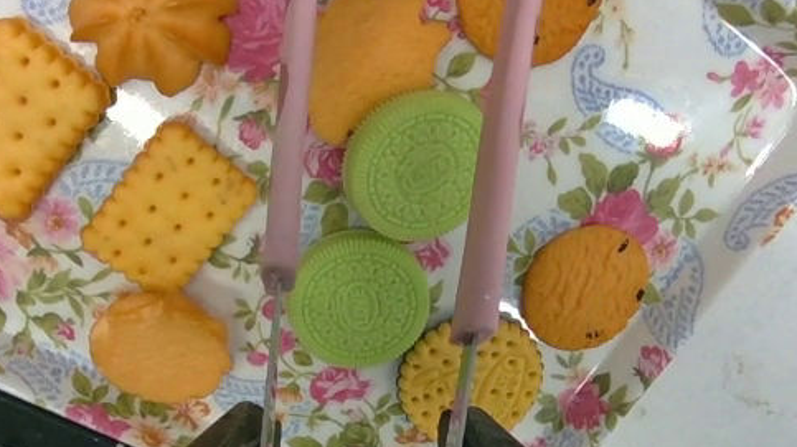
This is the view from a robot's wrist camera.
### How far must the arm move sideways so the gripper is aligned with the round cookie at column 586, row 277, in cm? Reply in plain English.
Just about 7.2 cm to the right.

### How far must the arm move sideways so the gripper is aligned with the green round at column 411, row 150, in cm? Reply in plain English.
Just about 1.5 cm to the right.

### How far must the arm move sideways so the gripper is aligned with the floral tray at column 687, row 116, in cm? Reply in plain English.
Just about 10.0 cm to the right.

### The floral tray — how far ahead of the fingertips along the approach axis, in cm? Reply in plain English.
The floral tray: 10.5 cm.

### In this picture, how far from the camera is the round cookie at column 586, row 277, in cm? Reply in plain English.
It's roughly 22.7 cm from the lens.

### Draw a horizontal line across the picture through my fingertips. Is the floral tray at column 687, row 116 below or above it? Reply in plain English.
The floral tray at column 687, row 116 appears above the fingertips in the picture.

